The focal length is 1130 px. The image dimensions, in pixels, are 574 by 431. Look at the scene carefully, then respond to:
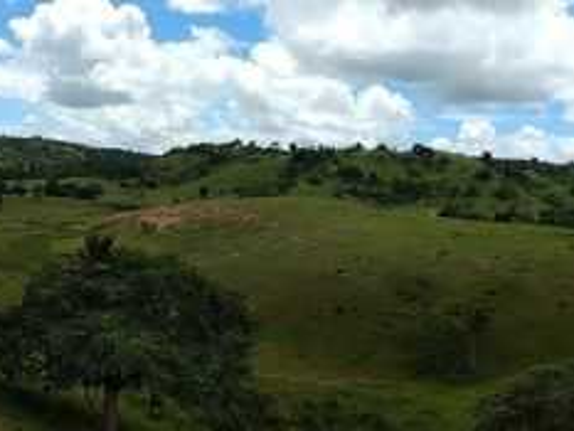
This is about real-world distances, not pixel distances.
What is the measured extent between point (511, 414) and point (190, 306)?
16.9 m

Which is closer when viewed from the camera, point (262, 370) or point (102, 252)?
point (102, 252)

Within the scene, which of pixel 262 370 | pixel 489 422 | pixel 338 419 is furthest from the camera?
pixel 262 370

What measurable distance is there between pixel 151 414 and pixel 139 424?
2.33 meters

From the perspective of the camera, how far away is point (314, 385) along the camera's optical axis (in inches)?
2871

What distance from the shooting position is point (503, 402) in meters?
52.0

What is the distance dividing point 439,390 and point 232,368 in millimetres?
24795

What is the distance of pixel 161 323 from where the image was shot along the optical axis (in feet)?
182

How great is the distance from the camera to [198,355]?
54694mm

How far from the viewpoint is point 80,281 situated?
56256 mm

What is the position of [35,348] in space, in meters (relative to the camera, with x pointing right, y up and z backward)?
(-11.84, -6.27, -53.51)

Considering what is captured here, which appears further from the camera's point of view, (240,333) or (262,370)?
(262,370)

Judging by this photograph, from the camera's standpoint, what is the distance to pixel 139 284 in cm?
5676

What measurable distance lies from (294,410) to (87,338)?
53.6 feet

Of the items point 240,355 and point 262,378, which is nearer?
point 240,355

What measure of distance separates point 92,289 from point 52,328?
333 cm

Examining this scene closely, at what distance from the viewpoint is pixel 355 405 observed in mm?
68365

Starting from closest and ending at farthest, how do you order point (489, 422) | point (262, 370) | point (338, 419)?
point (489, 422), point (338, 419), point (262, 370)

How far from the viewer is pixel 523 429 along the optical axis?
50166 millimetres

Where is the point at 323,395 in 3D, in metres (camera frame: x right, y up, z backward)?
(2.28, -11.07, -69.53)

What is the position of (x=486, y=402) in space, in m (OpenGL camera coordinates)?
(9.64, -9.04, -54.37)

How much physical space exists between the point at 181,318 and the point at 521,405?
1720 cm

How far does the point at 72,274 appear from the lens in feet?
187
